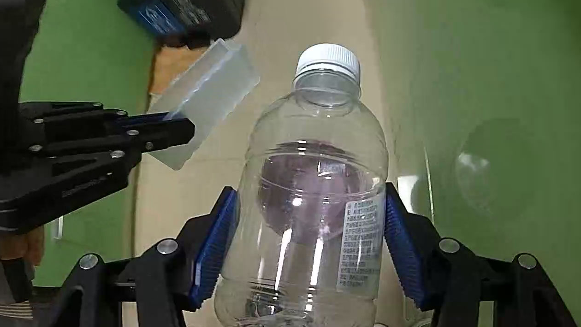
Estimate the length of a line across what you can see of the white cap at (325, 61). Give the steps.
Actual span ≈ 3.0 cm
Opposite edges: (299, 59), (359, 65)
Span in pixels = sqrt((359 - 299)^2 + (65 - 59)^2) = 60 px
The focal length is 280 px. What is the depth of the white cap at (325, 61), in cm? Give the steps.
Depth = focal length * actual span / span in pixels = 280 * 3.0 / 60 = 14.0 cm
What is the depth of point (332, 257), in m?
0.085
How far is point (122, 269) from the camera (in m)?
0.066
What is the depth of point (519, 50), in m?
0.111
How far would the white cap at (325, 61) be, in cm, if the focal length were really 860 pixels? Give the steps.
Depth = focal length * actual span / span in pixels = 860 * 3.0 / 60 = 43.0 cm
